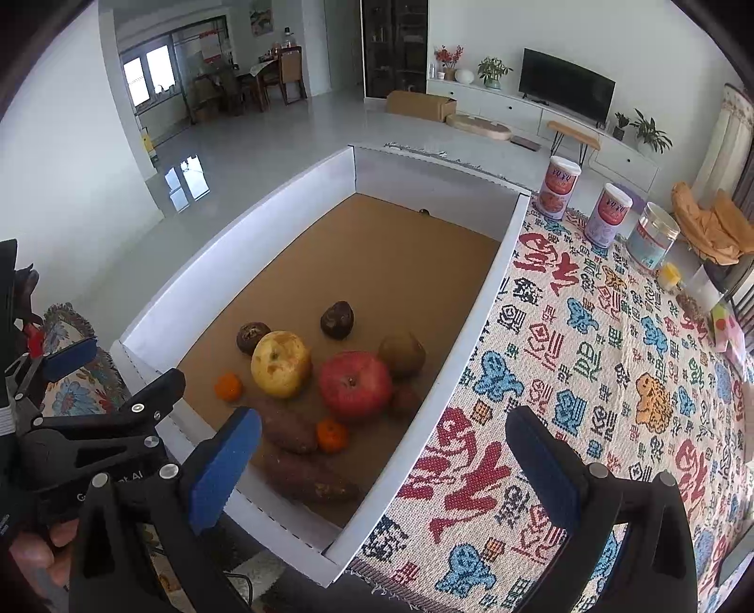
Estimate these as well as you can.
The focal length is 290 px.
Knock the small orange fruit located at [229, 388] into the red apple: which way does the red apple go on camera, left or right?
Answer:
Right
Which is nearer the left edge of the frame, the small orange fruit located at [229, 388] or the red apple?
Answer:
The small orange fruit
